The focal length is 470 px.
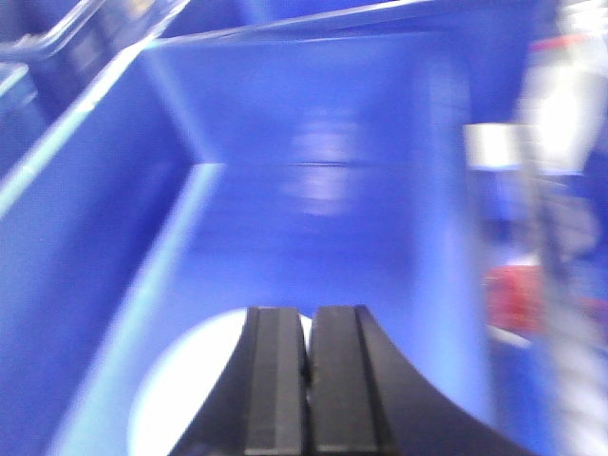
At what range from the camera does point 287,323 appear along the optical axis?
10.4 cm

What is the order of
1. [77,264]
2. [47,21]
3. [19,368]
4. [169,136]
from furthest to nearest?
1. [47,21]
2. [169,136]
3. [77,264]
4. [19,368]

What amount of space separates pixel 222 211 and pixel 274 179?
0.081 meters

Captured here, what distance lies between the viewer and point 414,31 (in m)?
0.500

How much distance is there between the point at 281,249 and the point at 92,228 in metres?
0.196

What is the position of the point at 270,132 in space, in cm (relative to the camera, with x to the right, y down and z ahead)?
(-4.1, -10.1, 59.3)

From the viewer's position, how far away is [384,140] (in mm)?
575

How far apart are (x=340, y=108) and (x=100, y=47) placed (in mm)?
408

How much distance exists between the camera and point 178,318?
0.483 metres

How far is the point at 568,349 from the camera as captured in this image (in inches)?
16.39

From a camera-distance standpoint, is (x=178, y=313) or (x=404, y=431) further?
(x=178, y=313)

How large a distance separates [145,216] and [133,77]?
159mm

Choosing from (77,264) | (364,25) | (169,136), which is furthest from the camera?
(169,136)

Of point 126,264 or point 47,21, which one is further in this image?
point 47,21

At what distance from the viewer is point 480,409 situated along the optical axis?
223 mm

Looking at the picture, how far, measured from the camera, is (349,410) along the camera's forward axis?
81 mm

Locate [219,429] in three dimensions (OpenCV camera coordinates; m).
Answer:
(-0.013, 0.034, 0.073)

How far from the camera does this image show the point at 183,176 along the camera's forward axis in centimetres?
64.0

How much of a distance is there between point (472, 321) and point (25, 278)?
351 millimetres

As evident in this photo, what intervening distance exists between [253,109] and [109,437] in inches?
14.73

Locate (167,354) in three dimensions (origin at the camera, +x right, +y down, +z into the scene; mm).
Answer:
(-130, 137, 455)

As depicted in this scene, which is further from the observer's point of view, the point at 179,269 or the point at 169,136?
the point at 169,136

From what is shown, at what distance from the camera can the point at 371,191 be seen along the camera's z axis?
1.880 ft
